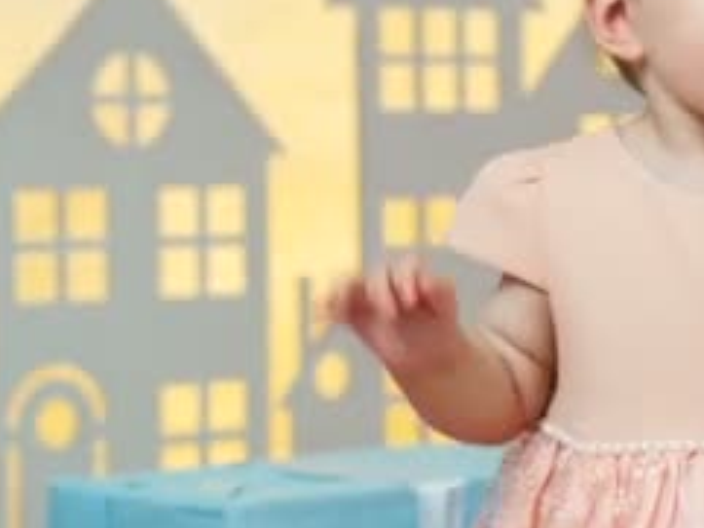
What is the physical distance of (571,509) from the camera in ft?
4.88

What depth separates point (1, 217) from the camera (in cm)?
251

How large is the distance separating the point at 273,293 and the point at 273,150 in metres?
0.14

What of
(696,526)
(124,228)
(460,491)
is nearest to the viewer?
(696,526)

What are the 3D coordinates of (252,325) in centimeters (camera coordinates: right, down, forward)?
(-9, 6, 262)

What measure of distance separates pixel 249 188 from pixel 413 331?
115 centimetres

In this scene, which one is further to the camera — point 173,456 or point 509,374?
point 173,456

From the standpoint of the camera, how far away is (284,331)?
104 inches

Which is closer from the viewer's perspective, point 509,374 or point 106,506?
point 509,374

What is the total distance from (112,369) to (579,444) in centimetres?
111

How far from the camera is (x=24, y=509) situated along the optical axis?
8.38ft

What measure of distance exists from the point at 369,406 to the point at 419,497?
0.51 m

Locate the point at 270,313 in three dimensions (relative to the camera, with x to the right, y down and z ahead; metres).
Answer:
(-0.07, 0.05, 2.64)

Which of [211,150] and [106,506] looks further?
[211,150]

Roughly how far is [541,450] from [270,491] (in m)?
0.63

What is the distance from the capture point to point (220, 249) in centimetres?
261

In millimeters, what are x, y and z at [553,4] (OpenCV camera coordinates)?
(197, -255, 2790)

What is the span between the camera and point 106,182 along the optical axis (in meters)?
2.55

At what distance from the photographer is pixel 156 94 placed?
2573 mm

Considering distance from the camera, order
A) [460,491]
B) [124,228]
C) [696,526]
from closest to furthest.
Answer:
1. [696,526]
2. [460,491]
3. [124,228]

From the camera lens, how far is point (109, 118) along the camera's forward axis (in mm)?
2558

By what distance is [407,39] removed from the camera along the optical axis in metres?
2.67

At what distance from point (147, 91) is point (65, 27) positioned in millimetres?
92
